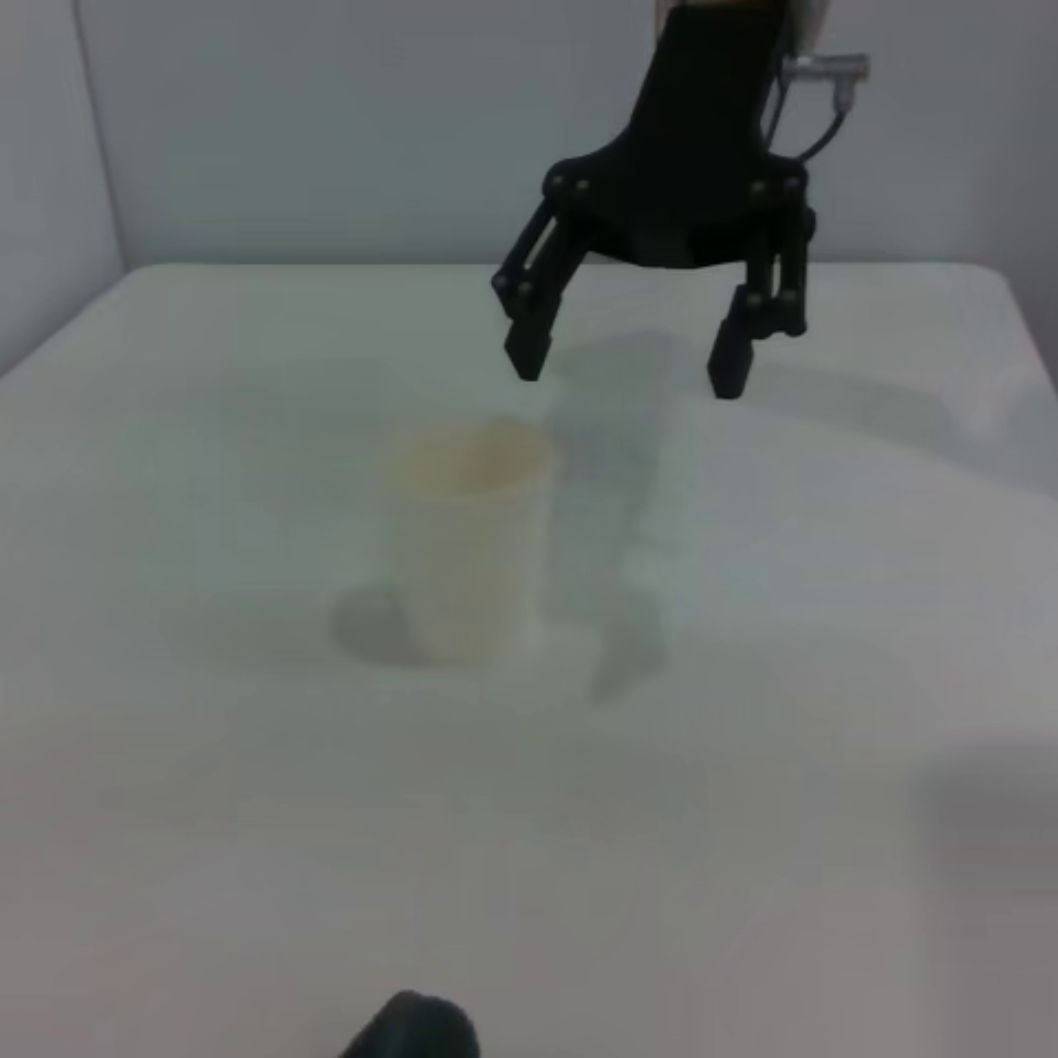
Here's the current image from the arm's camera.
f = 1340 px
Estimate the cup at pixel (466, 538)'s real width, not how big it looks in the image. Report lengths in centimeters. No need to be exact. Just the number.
6
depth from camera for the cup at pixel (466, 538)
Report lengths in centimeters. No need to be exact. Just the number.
48
